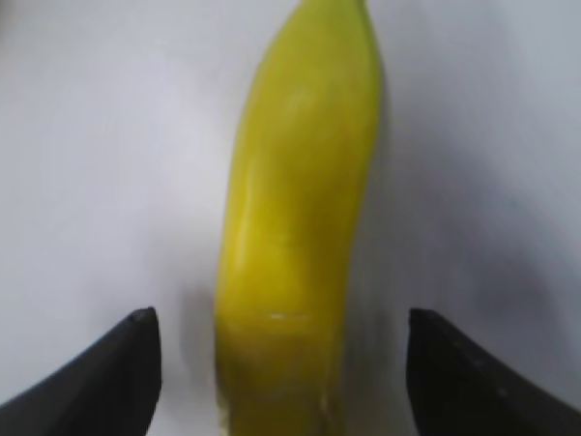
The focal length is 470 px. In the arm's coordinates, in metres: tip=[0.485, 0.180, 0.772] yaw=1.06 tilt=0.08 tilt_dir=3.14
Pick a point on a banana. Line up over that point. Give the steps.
Banana: at (306, 132)
Going straight down, the gripper lands at: (283, 346)
Gap right in the picture ~ 0.004 m
Gap up in the picture ~ 0.054 m
Picture right, in the arm's axes = (cos(yaw), sin(yaw)) = (cos(1.06), sin(1.06)) = (0.489, 0.872)
Picture up, in the arm's axes = (-sin(yaw), cos(yaw)) = (-0.872, 0.489)
Move = gap right * picture right + gap up * picture up = 0.004 * (0.489, 0.872) + 0.054 * (-0.872, 0.489) = (-0.045, 0.030) m
Target = tip + move = (0.485, 0.180) + (-0.045, 0.030) = (0.440, 0.210) m
Length of the move = sqrt((-0.045)**2 + 0.030**2) = 0.054 m
Lined up to begin with (within 0.02 m)? 0.054 >= 0.02, so no
